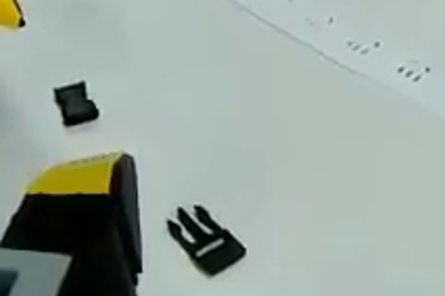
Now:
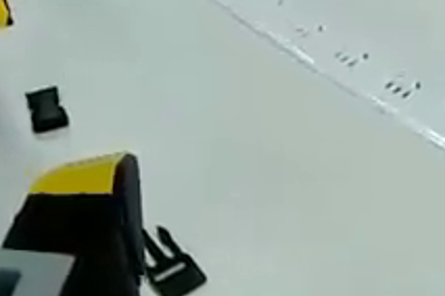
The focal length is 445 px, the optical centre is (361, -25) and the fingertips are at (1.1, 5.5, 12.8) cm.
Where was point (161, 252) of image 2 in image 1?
[201, 229]
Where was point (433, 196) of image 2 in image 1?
out of view
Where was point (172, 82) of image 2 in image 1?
[194, 74]
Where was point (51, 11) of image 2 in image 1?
[68, 12]
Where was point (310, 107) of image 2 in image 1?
[328, 92]
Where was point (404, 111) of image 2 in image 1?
[416, 94]
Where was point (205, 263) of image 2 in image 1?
[243, 238]
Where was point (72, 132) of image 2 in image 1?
[98, 125]
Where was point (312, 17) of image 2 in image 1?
[323, 10]
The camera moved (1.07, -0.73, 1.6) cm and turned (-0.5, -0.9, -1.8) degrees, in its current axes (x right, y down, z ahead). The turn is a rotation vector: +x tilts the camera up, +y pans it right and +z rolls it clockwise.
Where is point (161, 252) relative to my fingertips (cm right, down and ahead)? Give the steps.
In image 1: (201, 229)
Lens distortion: too large to triangulate
Estimated depth ≈ 13.3 cm
Right of the camera ≈ -7.6 cm
Down from the camera ≈ 10.7 cm
From the fingertips = (right, down, depth) - fingertips = (-7.6, 10.7, 13.3) - (1.1, 5.5, 12.8) = (-8.7, 5.2, 0.5) cm
Would the fingertips close on that exact spot? no
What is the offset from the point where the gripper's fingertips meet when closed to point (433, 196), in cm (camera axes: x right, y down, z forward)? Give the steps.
In image 1: out of view, so can't triangulate
Estimated depth ≈ 19.4 cm
Right of the camera ≈ 3.5 cm
Down from the camera ≈ 10.8 cm
From the fingertips = (right, down, depth) - fingertips = (3.5, 10.8, 19.4) - (1.1, 5.5, 12.8) = (2.4, 5.3, 6.6) cm
Would the fingertips close on that exact spot? no
